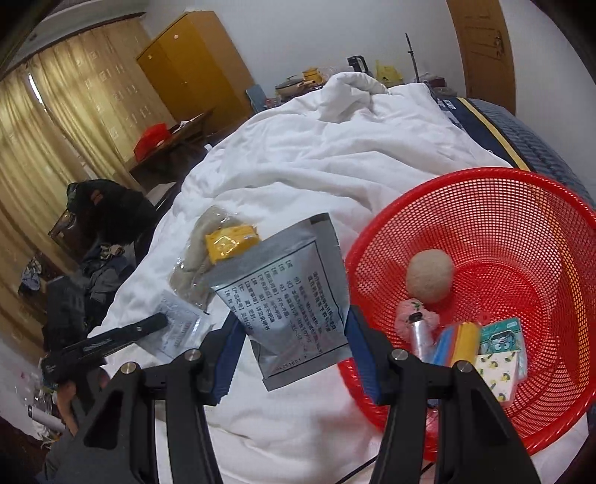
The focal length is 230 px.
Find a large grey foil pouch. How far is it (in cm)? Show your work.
Position in the image: (286, 288)
Opposite edges: (245, 329), (346, 278)
Size in pixels = sqrt((346 - 245)**2 + (329 - 278)**2) = 113 px
True size ~ 5.5 cm
Distance from the camera = focal length * true size / size in pixels = 230 * 5.5 / 113 = 11.2 cm
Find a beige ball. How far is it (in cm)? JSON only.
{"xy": [429, 276], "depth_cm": 23.9}
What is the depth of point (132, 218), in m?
1.153
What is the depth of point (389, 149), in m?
0.450
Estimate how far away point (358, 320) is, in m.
0.100
